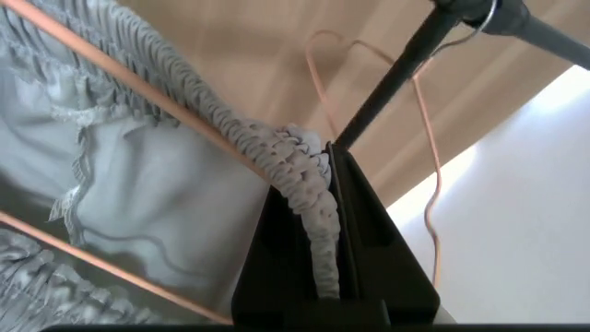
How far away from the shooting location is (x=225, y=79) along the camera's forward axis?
2.056 ft

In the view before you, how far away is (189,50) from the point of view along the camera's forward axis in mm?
546
